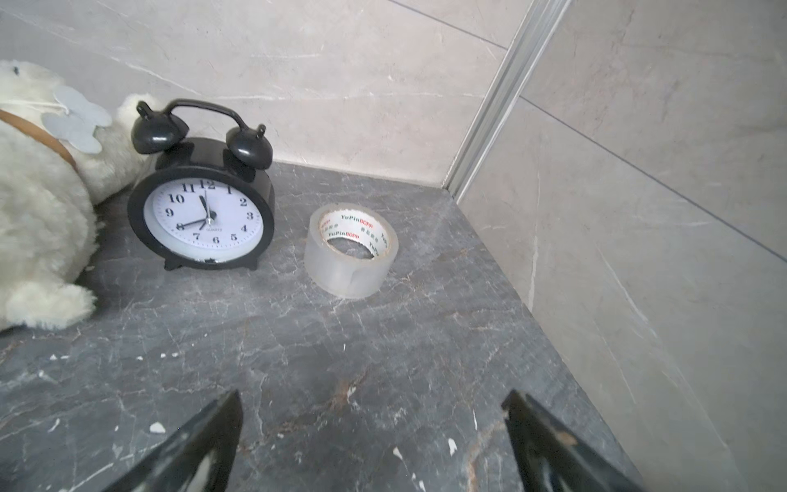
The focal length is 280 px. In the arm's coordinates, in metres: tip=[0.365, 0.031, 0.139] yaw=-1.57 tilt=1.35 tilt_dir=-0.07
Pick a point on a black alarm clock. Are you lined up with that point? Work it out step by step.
Black alarm clock: at (199, 203)
Going straight down, the gripper lands: below the picture
Error right in the picture ≈ -0.137 m
Error up in the picture ≈ 0.151 m
Picture right, in the arm's axes = (cos(yaw), sin(yaw)) = (cos(-1.57), sin(-1.57)) = (0.001, -1.000)
Picture up, in the arm's axes = (-sin(yaw), cos(yaw)) = (1.000, 0.001)
Move = error right · picture right + error up · picture up = -0.137 · (0.001, -1.000) + 0.151 · (1.000, 0.001) = (0.151, 0.137) m
New position = tip + move = (0.365, 0.031) + (0.151, 0.137) = (0.516, 0.168) m
Distance to move = √(0.151² + 0.137²) = 0.204 m
Lined up (within 0.02 m)? 0.204 ≥ 0.02, so no
